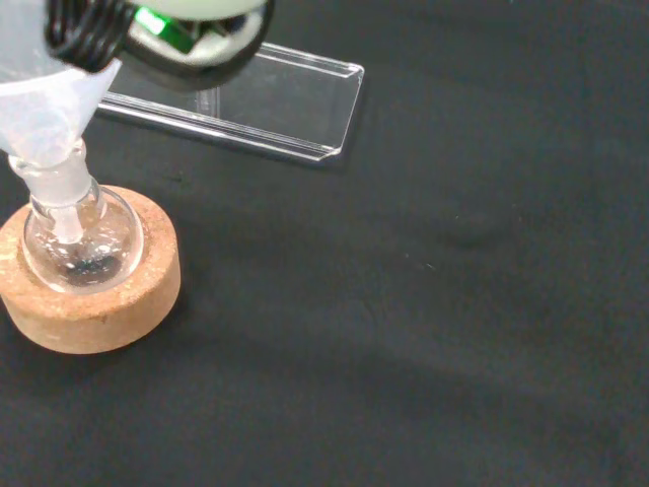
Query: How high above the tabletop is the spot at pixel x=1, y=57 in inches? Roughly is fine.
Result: 5 inches
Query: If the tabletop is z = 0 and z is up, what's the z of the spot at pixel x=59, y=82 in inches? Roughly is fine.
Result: 6 inches
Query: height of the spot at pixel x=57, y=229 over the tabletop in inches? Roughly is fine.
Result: 2 inches
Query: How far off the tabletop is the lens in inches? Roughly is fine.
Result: 10 inches
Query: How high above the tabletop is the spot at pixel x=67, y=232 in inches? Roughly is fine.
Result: 2 inches
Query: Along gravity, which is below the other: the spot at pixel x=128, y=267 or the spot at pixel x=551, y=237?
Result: the spot at pixel x=551, y=237
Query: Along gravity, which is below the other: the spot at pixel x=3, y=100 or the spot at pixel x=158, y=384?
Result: the spot at pixel x=158, y=384
